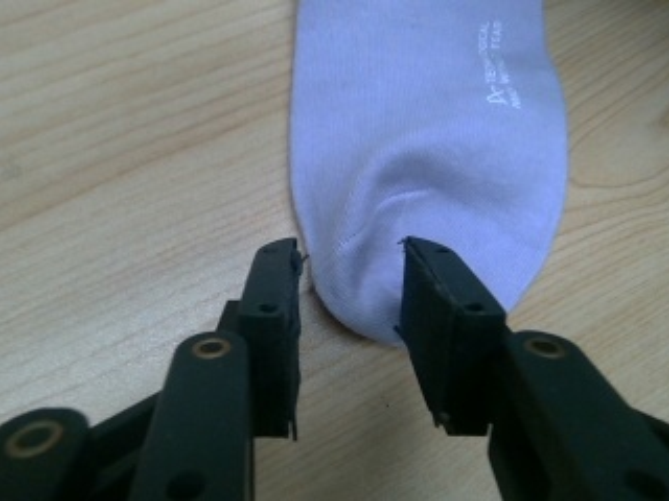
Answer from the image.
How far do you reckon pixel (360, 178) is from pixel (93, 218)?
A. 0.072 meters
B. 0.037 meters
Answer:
A. 0.072 meters
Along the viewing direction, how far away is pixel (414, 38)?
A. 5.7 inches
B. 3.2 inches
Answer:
A. 5.7 inches
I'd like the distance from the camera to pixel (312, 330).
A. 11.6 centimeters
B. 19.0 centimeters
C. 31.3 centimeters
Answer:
A. 11.6 centimeters
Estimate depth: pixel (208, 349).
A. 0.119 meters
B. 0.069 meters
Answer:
B. 0.069 meters
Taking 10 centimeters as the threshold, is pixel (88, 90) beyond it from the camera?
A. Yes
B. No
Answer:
A. Yes
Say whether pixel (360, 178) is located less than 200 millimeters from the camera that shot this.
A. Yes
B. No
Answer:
A. Yes
